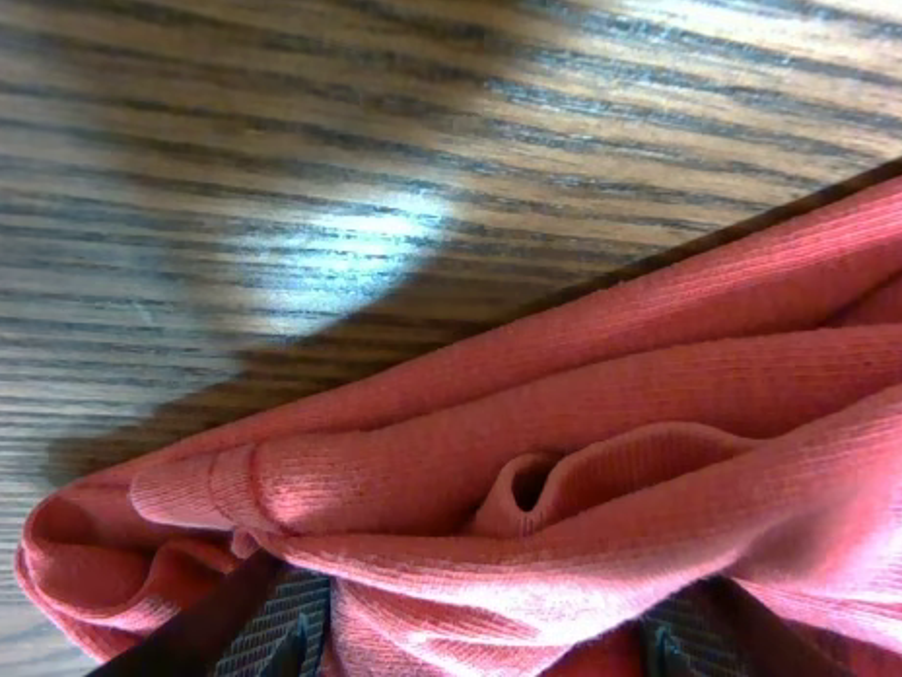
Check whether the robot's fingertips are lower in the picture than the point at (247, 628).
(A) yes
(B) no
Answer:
B
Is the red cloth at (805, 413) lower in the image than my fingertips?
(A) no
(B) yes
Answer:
A
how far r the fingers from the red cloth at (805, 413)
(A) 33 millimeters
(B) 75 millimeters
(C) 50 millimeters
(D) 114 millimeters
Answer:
C
